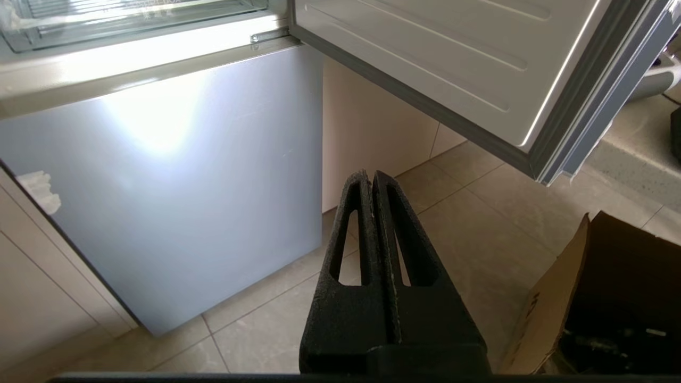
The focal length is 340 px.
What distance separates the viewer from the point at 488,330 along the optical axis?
3.619ft

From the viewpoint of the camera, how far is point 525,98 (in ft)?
1.340

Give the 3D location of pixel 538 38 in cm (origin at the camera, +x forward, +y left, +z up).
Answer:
(37.1, -21.5, 16.9)

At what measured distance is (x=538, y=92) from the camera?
39.5cm

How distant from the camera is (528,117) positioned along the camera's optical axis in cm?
41.5

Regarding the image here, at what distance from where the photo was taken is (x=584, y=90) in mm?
353

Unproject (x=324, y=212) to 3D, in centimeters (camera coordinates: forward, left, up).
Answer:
(142.7, 7.6, -8.5)

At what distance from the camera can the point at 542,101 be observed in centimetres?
39.5

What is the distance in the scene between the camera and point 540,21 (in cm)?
36.2

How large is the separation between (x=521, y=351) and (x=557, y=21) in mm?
830

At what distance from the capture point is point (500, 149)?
18.14 inches

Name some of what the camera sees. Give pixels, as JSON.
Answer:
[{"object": "tiled floor", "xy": [478, 228]}]

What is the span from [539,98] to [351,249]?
0.893m
